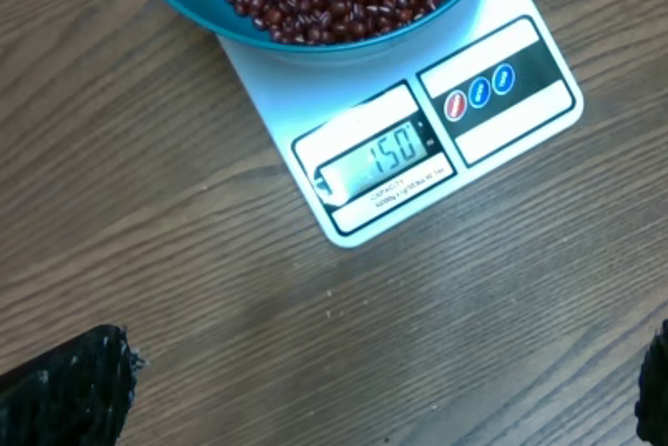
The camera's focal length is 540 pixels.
Report the distance the display at x=386, y=152 lies ahead of the fingertips along the gripper's heading. Round it.
Answer:
around 7 inches
Need to know: does aligning with the scale at x=517, y=77 require a leftward move of the jaws? Yes or no?
Answer:
no
